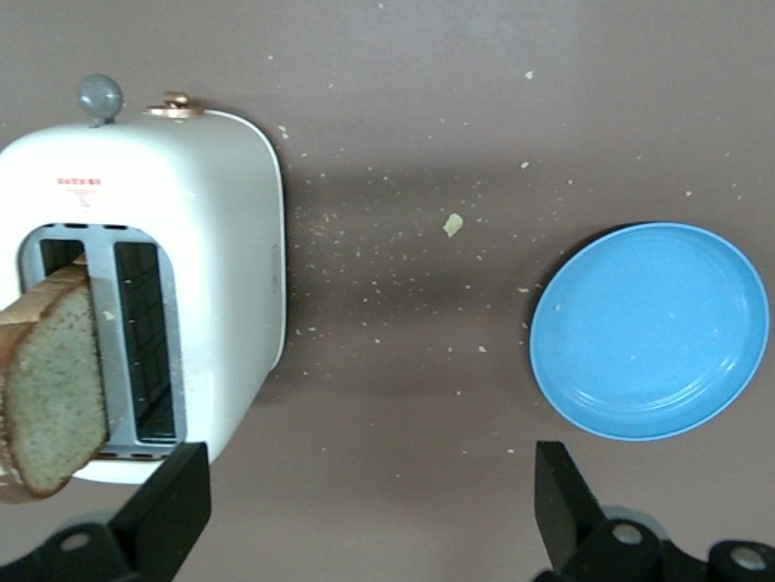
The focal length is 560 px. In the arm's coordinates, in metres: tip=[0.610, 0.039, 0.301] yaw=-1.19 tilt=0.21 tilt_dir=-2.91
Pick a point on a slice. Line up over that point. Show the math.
Slice: pixel (29, 388)
Going straight down, the gripper lands at: (408, 209)
Gap right in the image ≈ -0.180 m
Gap up in the image ≈ -0.037 m
Image right, in the arm's axes = (cos(yaw), sin(yaw)) = (cos(-1.19), sin(-1.19)) = (0.372, -0.928)
Image up, in the arm's axes = (-sin(yaw), cos(yaw)) = (0.928, 0.372)
Move = gap right × image right + gap up × image up = -0.180 × (0.372, -0.928) + (-0.037) × (0.928, 0.372) = (-0.101, 0.153) m
Target = tip + move = (0.610, 0.039) + (-0.101, 0.153) = (0.509, 0.192) m
Distance to move = √((-0.101)² + 0.153²) = 0.183 m
Lined up before moving (within 0.02 m)? 0.183 ≥ 0.02, so no
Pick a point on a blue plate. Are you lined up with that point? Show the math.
Blue plate: pixel (649, 341)
Going straight down, the gripper lands at: (408, 209)
Gap right in the image ≈ 0.209 m
Gap up in the image ≈ -0.120 m
Image right, in the arm's axes = (cos(yaw), sin(yaw)) = (cos(-1.19), sin(-1.19)) = (0.372, -0.928)
Image up, in the arm's axes = (-sin(yaw), cos(yaw)) = (0.928, 0.372)
Move = gap right × image right + gap up × image up = 0.209 × (0.372, -0.928) + (-0.120) × (0.928, 0.372) = (-0.034, -0.239) m
Target = tip + move = (0.610, 0.039) + (-0.034, -0.239) = (0.576, -0.200) m
Distance to move = √((-0.034)² + (-0.239)²) = 0.241 m
Lined up (within 0.02 m)? 0.241 ≥ 0.02, so no
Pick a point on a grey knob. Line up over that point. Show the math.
Grey knob: pixel (99, 92)
Going straight down, the gripper lands at: (408, 209)
Gap right in the image ≈ -0.161 m
Gap up in the image ≈ 0.101 m
Image right, in the arm's axes = (cos(yaw), sin(yaw)) = (cos(-1.19), sin(-1.19)) = (0.372, -0.928)
Image up, in the arm's axes = (-sin(yaw), cos(yaw)) = (0.928, 0.372)
Move = gap right × image right + gap up × image up = -0.161 × (0.372, -0.928) + 0.101 × (0.928, 0.372) = (0.034, 0.187) m
Target = tip + move = (0.610, 0.039) + (0.034, 0.187) = (0.644, 0.226) m
Distance to move = √(0.034² + 0.187²) = 0.190 m
Lined up before moving (within 0.02 m)? 0.190 ≥ 0.02, so no
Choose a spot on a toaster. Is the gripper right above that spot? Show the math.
Toaster: pixel (167, 194)
Going straight down, the gripper lands at: (408, 209)
Gap right in the image ≈ -0.123 m
Gap up in the image ≈ 0.048 m
Image right, in the arm's axes = (cos(yaw), sin(yaw)) = (cos(-1.19), sin(-1.19)) = (0.372, -0.928)
Image up, in the arm's axes = (-sin(yaw), cos(yaw)) = (0.928, 0.372)
Move = gap right × image right + gap up × image up = -0.123 × (0.372, -0.928) + 0.048 × (0.928, 0.372) = (-0.001, 0.132) m
Target = tip + move = (0.610, 0.039) + (-0.001, 0.132) = (0.609, 0.171) m
Distance to move = √((-0.001)² + 0.132²) = 0.132 m
Lined up (within 0.02 m)? 0.132 ≥ 0.02, so no
